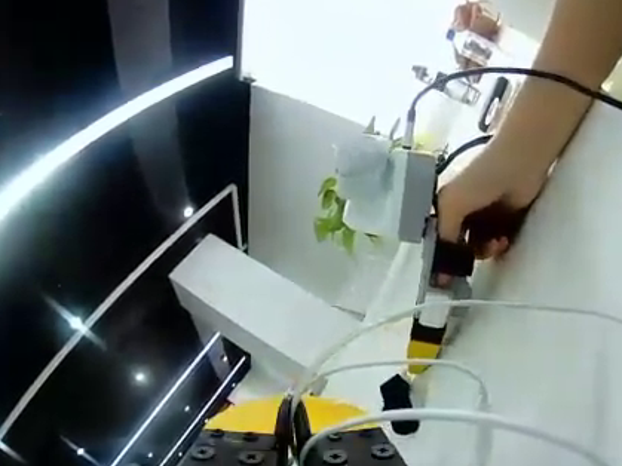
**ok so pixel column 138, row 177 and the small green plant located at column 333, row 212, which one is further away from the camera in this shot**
Pixel column 138, row 177

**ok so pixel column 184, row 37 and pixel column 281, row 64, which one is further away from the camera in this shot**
Pixel column 281, row 64

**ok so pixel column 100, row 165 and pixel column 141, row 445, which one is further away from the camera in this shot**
Pixel column 141, row 445

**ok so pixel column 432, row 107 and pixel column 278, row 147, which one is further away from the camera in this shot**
Pixel column 278, row 147

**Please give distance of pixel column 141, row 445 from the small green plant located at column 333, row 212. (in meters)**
5.51 meters

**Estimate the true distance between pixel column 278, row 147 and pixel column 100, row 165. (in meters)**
1.70 meters

